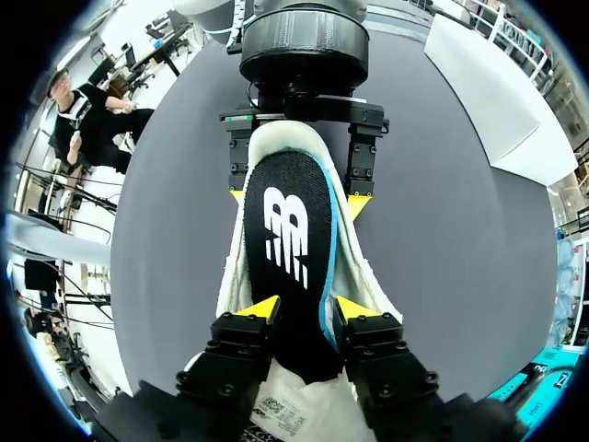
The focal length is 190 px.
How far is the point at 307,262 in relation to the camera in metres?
0.10

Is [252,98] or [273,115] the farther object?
[252,98]

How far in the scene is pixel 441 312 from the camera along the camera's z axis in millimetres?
168

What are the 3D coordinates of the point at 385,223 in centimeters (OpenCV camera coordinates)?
(8.2, -0.4, 19.6)

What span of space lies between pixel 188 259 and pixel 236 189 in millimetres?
125

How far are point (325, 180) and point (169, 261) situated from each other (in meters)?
0.23

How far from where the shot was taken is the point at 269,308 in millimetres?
92

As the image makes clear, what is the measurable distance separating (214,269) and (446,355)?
0.998ft

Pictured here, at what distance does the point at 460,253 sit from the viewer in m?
0.18

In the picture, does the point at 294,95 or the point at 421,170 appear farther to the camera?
the point at 421,170

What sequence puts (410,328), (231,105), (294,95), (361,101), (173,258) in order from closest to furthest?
(294,95)
(361,101)
(410,328)
(173,258)
(231,105)

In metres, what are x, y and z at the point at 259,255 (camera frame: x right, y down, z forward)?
(-0.027, 0.016, 0.104)

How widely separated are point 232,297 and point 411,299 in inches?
6.95

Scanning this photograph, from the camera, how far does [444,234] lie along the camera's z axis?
187 mm

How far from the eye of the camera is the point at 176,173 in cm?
23.4

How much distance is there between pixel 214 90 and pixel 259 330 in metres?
0.40

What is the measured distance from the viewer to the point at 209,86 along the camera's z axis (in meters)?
0.28

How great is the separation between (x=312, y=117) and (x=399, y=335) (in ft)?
0.47

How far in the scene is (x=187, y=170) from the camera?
0.763 feet

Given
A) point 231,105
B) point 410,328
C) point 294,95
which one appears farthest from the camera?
point 231,105

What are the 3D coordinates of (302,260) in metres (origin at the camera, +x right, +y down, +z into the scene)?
(-0.003, 0.018, 0.101)

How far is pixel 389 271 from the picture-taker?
18.5cm

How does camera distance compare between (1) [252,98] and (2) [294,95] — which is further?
(1) [252,98]
